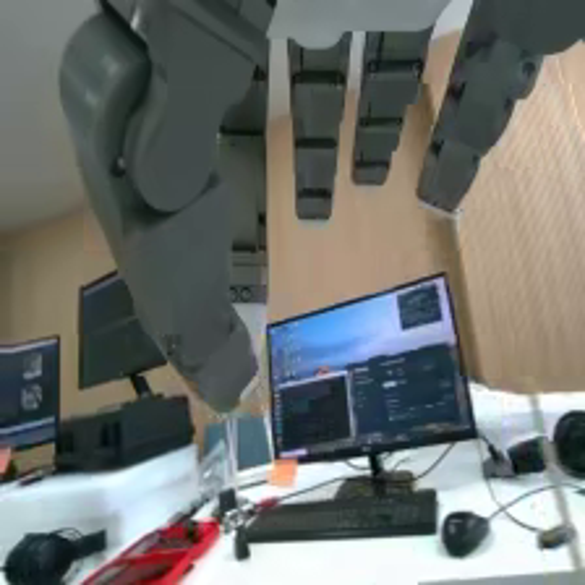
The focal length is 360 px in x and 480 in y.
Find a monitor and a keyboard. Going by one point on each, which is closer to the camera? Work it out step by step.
Monitor: pixel (382, 372), depth ≈ 95.5 cm
Keyboard: pixel (416, 513), depth ≈ 72.4 cm
Comparison: 72.4 < 95.5
Closer: keyboard
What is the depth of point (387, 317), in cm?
97.9
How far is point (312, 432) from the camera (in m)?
0.999
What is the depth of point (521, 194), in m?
2.288
